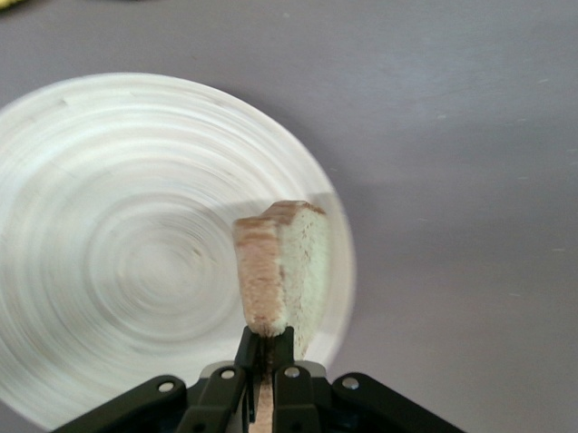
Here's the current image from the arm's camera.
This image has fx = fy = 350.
> Is it the case that the spot at pixel <540, 388> lies farther from the camera than the spot at pixel <184, 199>? Write 1 for yes and 0 for no.
1
> Can you tell how far the spot at pixel <480, 231> is from the camera? I need it in centimetres. Number only.
31.3
> Which is nearer to the camera, would you say: the spot at pixel <426, 247> or the spot at pixel <181, 29>?
spot at pixel <181, 29>
> Report the depth value at the spot at pixel <132, 257>. I need it in centimetres. Number only.
27.7
> Given 30 cm, is the spot at pixel <201, 379> nearer the camera than that? Write 1 for yes and 0 for no.
1
